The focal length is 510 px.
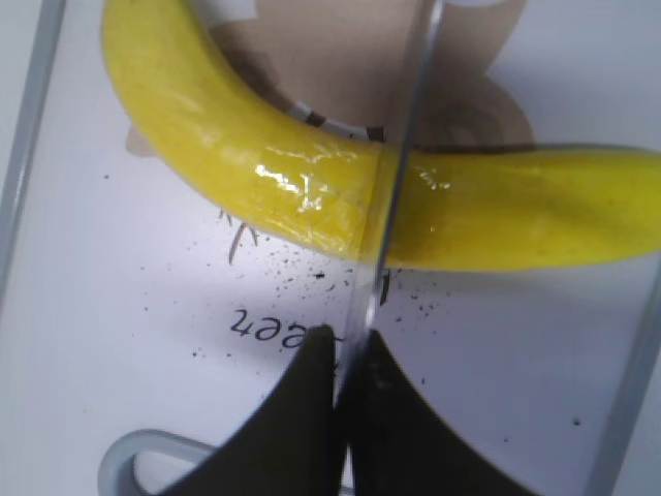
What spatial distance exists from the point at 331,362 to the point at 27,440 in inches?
5.15

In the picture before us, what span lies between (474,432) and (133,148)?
13.9 cm

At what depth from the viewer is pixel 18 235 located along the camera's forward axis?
0.164 m

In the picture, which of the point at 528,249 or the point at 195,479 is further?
the point at 528,249

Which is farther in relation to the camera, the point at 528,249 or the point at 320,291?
the point at 320,291

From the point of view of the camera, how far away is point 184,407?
16.6cm

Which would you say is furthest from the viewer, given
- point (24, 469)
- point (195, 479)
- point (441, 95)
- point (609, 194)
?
point (24, 469)

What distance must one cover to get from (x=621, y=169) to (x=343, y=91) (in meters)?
0.076

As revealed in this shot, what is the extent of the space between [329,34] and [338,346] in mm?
95

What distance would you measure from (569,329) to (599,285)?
0.052 ft

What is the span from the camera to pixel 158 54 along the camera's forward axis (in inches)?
4.94

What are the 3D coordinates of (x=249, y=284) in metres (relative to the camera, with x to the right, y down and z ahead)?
(-0.026, 0.017, 0.160)

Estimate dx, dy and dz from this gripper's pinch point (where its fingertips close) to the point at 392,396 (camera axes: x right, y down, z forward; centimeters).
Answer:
(0.8, -0.4, -3.3)

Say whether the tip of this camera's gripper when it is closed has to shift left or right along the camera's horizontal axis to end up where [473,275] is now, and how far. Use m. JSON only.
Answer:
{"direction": "right", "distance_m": 0.041}

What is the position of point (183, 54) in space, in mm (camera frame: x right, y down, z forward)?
(-37, -44, 126)

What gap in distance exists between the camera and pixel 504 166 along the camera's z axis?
126 mm

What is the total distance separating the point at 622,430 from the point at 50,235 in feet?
0.621

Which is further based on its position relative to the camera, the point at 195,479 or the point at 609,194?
the point at 609,194

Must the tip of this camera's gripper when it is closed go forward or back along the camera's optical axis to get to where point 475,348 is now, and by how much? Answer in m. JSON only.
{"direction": "forward", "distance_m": 0.038}

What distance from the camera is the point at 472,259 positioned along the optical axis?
126 millimetres

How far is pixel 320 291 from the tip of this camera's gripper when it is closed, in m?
0.042

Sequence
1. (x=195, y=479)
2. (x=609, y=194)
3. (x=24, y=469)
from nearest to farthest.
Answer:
1. (x=195, y=479)
2. (x=609, y=194)
3. (x=24, y=469)

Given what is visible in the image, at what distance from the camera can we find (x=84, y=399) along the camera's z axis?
0.168 metres

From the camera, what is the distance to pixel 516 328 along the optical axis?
0.157 m

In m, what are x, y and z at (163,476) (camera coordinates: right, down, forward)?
(-0.056, 0.082, 0.170)

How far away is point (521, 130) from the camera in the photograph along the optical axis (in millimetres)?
149

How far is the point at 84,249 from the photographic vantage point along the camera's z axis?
163 mm
